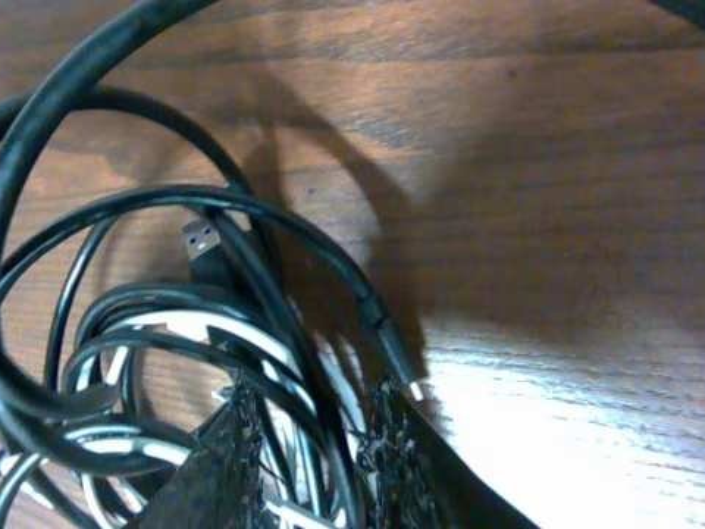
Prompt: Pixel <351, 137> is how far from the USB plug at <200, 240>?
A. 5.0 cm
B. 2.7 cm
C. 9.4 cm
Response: A.

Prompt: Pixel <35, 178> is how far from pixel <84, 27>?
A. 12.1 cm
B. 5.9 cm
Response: B.

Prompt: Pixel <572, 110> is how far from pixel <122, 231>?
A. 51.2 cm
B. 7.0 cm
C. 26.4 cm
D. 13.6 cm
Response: D.

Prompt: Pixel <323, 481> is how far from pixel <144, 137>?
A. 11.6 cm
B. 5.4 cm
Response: A.

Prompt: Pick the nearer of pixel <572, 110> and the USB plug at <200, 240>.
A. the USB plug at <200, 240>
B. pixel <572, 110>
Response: B.

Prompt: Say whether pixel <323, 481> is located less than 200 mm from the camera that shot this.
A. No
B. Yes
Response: B.

